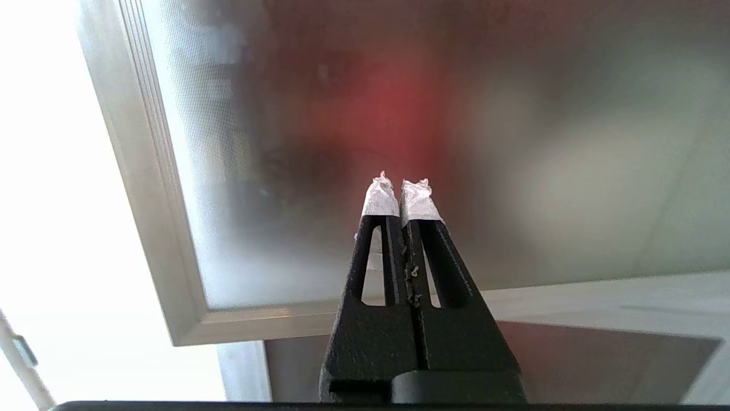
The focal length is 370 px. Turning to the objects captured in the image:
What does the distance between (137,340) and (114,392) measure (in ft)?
0.71

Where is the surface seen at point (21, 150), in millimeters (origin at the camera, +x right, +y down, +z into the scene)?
(-597, -94, 630)

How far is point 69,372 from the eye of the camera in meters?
0.90

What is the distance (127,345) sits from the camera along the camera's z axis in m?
0.83

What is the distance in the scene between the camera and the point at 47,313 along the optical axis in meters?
0.81

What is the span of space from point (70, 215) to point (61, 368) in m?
0.48

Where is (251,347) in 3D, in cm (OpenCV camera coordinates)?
(-14.9, 18.4, 47.1)

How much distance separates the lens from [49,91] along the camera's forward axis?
22.89 inches

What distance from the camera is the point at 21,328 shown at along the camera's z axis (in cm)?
84.1

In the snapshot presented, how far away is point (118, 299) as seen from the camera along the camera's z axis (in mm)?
765

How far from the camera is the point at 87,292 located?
765 millimetres

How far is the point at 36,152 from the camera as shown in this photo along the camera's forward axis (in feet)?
2.07

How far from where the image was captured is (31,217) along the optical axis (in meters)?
0.69

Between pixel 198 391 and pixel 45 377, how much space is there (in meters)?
0.41

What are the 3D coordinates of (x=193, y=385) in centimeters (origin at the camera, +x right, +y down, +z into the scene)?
(-41.4, 43.0, 86.7)

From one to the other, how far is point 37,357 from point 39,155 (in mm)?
566

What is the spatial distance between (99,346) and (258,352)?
0.61m

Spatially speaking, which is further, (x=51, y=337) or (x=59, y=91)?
(x=51, y=337)

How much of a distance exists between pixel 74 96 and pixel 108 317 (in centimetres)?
47.8

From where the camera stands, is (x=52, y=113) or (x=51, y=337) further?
(x=51, y=337)
